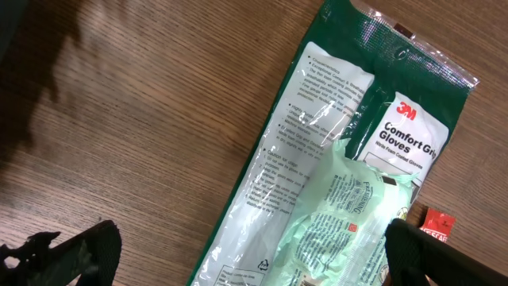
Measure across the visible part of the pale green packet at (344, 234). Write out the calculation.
True span ≈ 5.5 cm
Endpoints: (296, 205), (373, 251)
Apparent span = √((373 - 296)² + (251 - 205)²) = 90 px
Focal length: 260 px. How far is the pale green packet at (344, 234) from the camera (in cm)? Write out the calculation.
Distance from the camera = focal length × true span / apparent span = 260 × 5.5 / 90 = 15.9 cm
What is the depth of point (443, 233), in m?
0.201
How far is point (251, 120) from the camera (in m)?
0.179
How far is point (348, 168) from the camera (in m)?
0.158
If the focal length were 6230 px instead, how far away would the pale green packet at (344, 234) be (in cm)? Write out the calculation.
Distance from the camera = focal length × true span / apparent span = 6230 × 5.5 / 90 = 380.7 cm
